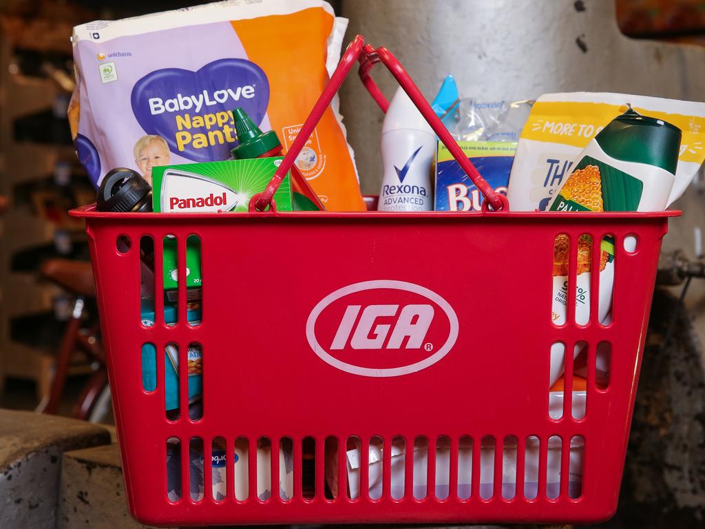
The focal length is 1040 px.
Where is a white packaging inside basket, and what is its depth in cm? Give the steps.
Position in the image: (468, 465)
Edges: (348, 478), (582, 452)
Span in the image = √((582 - 348)² + (478 - 452)²) = 235 px
Physical span ≈ 16.5 cm
Depth = focal length × physical span / span in the image = 1040 × 16.5 / 235 = 73.0 cm
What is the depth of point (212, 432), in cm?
70.2
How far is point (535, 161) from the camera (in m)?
0.830
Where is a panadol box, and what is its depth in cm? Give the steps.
Position in the image: (209, 199)
Edges: (164, 289), (274, 156)
Span in the image = √((274 - 164)² + (289 - 156)²) = 173 px
Physical span ≈ 11.8 cm
Depth = focal length × physical span / span in the image = 1040 × 11.8 / 173 = 70.9 cm
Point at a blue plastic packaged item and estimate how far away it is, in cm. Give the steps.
Position in the image: (170, 358)
Edges: (153, 300), (178, 406)
Span in the image = √((178 - 153)² + (406 - 300)²) = 109 px
Physical span ≈ 7.4 cm
Depth = focal length × physical span / span in the image = 1040 × 7.4 / 109 = 70.6 cm
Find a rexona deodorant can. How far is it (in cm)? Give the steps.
Position in the image: (405, 157)
Edges: (400, 87), (407, 211)
Span in the image = √((407 - 400)² + (211 - 87)²) = 124 px
Physical span ≈ 10.1 cm
Depth = focal length × physical span / span in the image = 1040 × 10.1 / 124 = 84.7 cm
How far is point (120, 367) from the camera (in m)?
0.699
